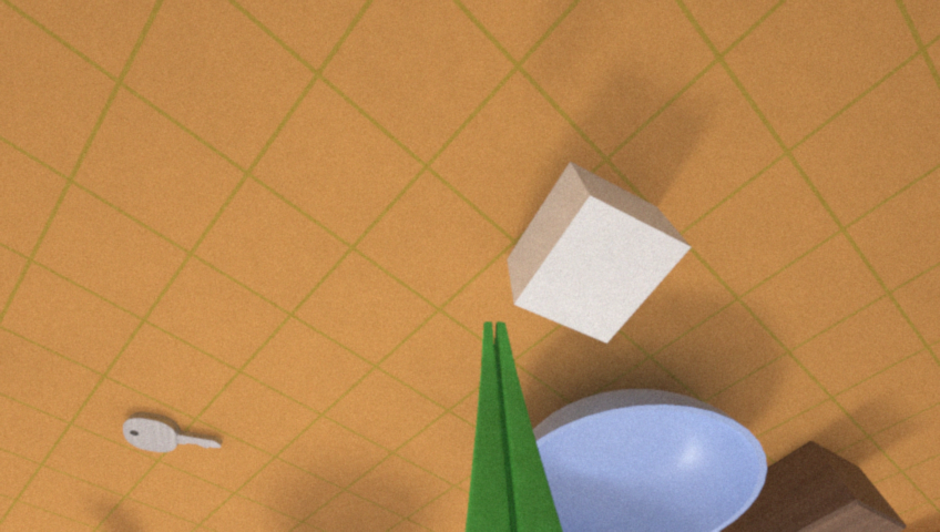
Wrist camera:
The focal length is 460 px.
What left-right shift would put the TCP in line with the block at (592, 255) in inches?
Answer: right by 1.2 inches
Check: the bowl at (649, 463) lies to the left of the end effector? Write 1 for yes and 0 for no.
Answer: 0
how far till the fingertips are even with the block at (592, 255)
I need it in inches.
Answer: 0.9 inches
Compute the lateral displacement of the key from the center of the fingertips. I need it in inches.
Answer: left by 5.9 inches
